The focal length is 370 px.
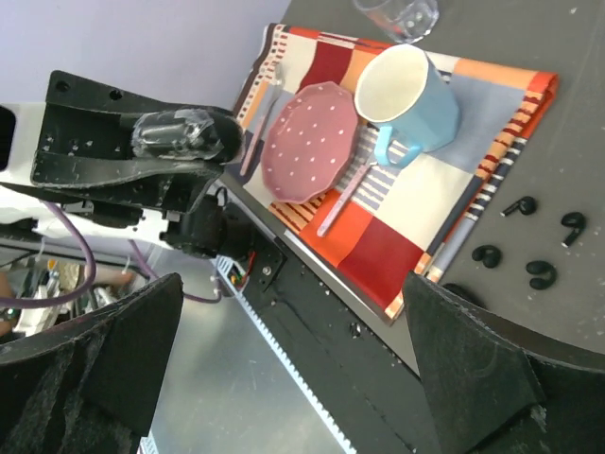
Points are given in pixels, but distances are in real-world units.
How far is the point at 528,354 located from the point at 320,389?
0.44 metres

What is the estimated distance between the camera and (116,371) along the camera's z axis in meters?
0.09

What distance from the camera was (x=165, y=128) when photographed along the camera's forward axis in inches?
7.48

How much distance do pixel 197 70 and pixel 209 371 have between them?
571 millimetres

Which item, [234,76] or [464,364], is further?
[234,76]

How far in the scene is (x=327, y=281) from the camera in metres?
0.51

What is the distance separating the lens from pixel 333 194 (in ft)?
1.75

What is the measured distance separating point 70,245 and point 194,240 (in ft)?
1.32

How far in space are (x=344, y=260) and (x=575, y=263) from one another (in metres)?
0.25

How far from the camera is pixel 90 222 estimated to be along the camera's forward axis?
0.50 meters

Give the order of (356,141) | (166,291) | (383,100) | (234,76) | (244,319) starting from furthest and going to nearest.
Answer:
(234,76), (244,319), (356,141), (383,100), (166,291)

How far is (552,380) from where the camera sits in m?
0.06

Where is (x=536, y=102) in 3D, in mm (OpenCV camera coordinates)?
(231, -126, 361)

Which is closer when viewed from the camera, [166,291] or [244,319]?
[166,291]

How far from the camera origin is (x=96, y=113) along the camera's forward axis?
230mm

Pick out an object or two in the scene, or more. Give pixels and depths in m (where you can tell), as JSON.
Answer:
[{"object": "pink dotted plate", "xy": [307, 139], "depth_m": 0.584}, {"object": "blue mug", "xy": [406, 95]}]

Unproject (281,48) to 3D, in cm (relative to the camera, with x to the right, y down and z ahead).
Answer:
(-4.0, -34.4, 70.0)

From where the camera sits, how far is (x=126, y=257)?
859 mm
